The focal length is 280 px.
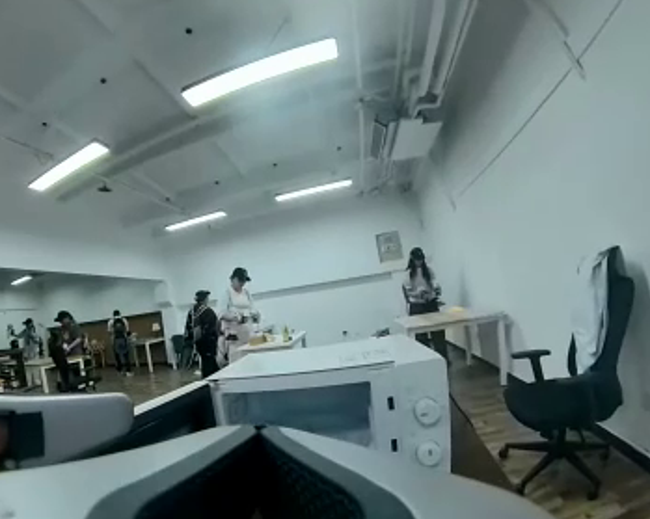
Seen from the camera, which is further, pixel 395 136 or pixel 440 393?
pixel 395 136

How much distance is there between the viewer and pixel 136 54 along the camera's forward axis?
77.51 inches

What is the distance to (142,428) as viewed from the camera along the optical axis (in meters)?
0.29

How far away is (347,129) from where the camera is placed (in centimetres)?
389.6

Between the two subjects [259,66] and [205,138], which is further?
[205,138]

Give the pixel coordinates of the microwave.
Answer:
[347,393]

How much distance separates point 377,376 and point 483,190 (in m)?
3.06

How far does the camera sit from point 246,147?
3850 millimetres

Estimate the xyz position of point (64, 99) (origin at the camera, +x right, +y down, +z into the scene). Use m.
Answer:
(-2.663, -1.864, 2.053)

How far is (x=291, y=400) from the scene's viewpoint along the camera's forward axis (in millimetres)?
704

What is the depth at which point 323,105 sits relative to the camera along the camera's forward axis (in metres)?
3.33

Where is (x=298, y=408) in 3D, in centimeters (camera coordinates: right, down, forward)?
(-5.9, 40.3, 69.9)

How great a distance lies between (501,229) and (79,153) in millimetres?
4131

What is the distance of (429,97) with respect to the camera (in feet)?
8.74

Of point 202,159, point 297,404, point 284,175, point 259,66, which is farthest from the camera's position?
point 284,175

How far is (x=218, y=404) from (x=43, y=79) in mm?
3510

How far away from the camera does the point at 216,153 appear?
12.522 ft

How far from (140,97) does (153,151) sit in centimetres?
82.4
